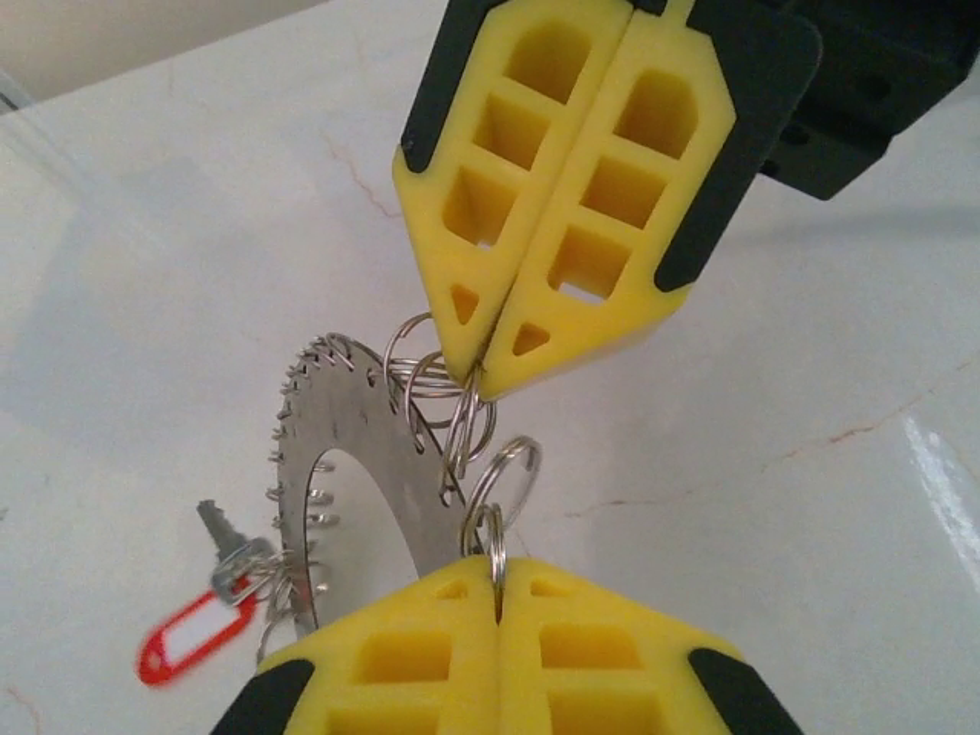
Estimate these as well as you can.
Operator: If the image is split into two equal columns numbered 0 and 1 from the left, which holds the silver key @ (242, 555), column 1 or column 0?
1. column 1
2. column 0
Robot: 2
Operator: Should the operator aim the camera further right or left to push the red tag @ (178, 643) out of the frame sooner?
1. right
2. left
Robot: 1
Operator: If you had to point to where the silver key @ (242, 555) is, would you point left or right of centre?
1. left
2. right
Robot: 1
